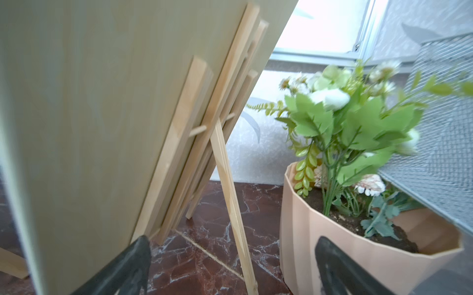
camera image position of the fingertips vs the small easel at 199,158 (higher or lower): lower
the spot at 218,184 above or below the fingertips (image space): above
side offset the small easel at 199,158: left: 0.041 metres
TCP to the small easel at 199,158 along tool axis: 0.119 metres
